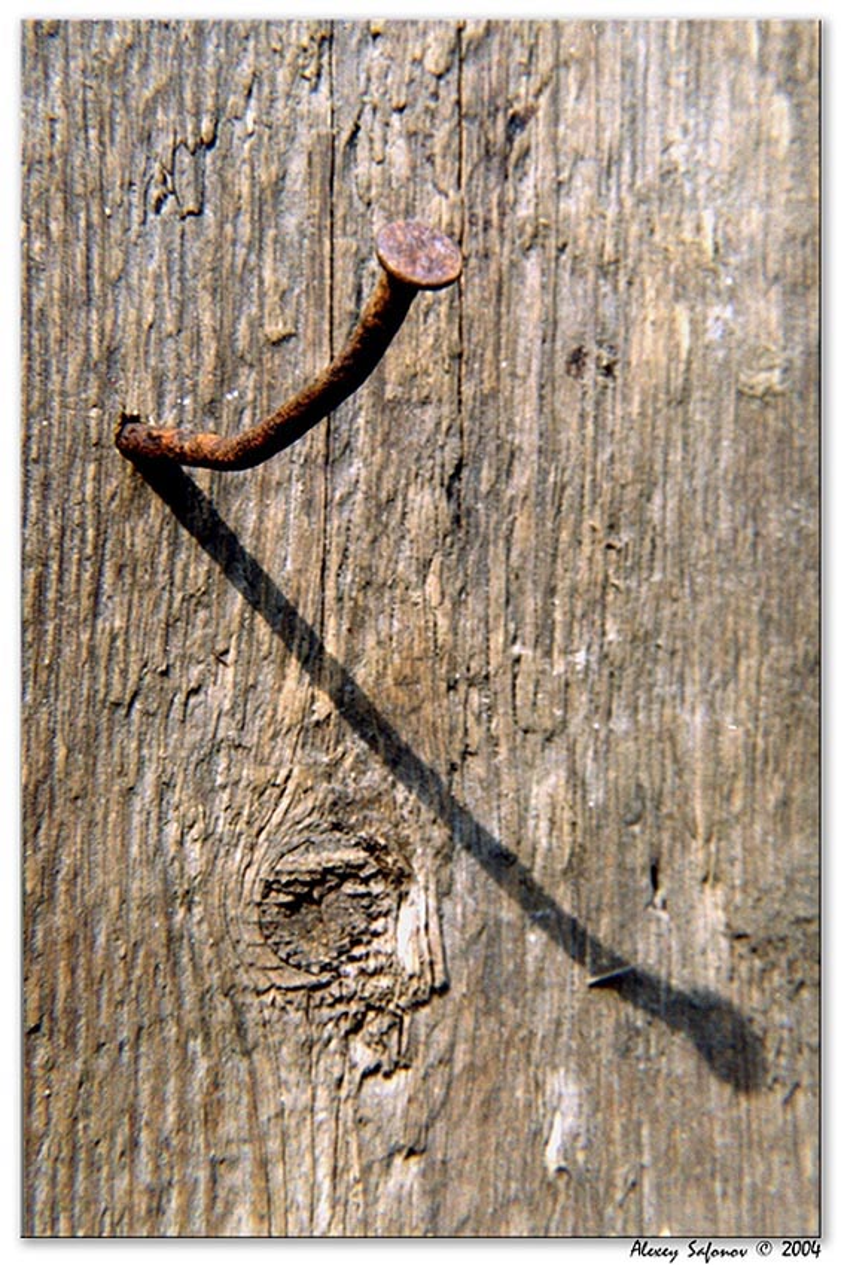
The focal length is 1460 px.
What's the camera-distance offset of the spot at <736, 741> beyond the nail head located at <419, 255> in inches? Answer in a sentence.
The distance from the camera to the spot at <736, 741> exceeds that to the nail head located at <419, 255> by 1.5 in.
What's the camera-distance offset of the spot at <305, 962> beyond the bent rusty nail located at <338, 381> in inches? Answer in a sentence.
The distance from the camera to the spot at <305, 962> exceeds that to the bent rusty nail located at <338, 381> by 1.1 in.
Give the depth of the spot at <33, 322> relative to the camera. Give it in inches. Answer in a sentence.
The image puts the spot at <33, 322> at a depth of 7.2 in.
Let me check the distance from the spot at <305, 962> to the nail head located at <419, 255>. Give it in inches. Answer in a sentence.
The distance of the spot at <305, 962> from the nail head located at <419, 255> is about 3.5 in.
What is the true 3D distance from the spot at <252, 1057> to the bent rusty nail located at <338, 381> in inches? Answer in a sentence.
distance from the spot at <252, 1057> to the bent rusty nail located at <338, 381> is roughly 3.4 in
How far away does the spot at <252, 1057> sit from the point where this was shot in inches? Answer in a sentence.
The spot at <252, 1057> appears at a camera distance of 7.2 in.
